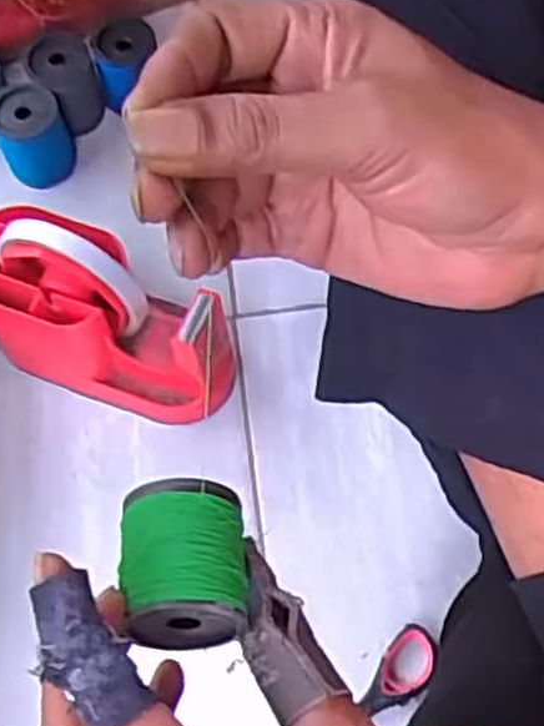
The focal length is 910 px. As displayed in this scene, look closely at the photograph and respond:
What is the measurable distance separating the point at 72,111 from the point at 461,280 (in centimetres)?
39.1

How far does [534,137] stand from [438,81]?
0.113 feet

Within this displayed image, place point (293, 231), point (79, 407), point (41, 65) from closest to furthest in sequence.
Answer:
point (293, 231) < point (79, 407) < point (41, 65)

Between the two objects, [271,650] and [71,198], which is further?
[71,198]

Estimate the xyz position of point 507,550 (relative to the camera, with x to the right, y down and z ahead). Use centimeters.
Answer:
(11.0, 8.8, 41.5)

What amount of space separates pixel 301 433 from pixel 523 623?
0.18 metres

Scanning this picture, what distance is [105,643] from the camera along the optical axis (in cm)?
26.7

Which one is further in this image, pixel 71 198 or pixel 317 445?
pixel 71 198

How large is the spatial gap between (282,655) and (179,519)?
5.9 centimetres

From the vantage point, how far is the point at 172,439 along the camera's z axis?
21.63 inches

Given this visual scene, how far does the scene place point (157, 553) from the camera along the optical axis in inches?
11.97

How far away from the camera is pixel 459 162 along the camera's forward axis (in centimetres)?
28.0

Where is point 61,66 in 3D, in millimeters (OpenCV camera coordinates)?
(-136, -190, 620)

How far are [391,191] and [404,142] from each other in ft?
0.05

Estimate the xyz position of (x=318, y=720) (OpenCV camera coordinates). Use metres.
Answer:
(0.015, 0.117, 0.287)

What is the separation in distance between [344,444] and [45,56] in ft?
1.04

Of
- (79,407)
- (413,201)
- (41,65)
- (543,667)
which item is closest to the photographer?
(413,201)

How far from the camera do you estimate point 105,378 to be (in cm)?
54.0

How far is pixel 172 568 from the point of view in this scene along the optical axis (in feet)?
0.98

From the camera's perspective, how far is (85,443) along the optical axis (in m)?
0.55

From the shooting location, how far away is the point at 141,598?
11.73 inches

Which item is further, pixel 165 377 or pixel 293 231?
pixel 165 377

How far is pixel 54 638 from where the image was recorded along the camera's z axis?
0.872 ft
